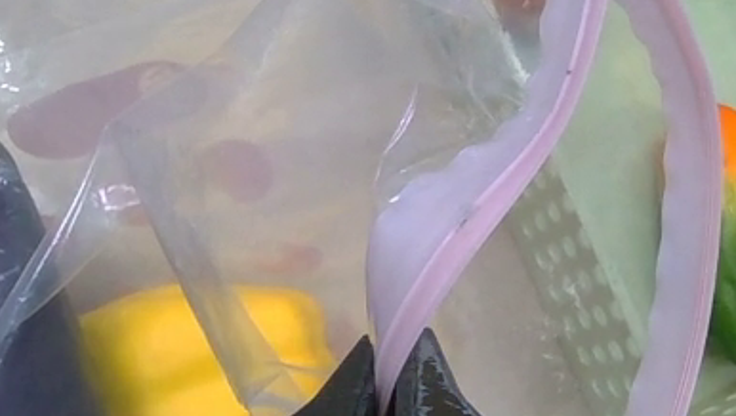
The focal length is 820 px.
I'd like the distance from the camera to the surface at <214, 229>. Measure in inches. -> It's 12.0 inches away.
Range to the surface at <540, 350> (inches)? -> About 14.3 inches from the camera.
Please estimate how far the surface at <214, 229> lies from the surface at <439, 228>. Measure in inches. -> ~7.5 inches
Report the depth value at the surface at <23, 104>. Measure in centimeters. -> That's 34.3 centimeters.
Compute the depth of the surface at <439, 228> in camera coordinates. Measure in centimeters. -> Looks like 12.8 centimeters.
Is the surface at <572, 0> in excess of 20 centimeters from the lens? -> No.
